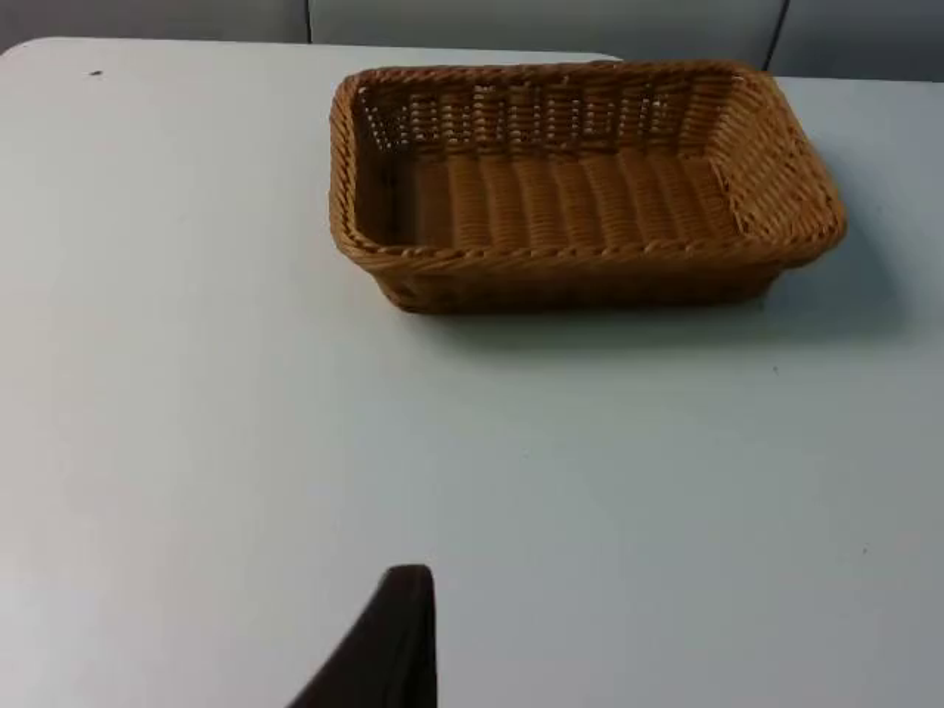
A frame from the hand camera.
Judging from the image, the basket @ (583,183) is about 30.3 cm long.
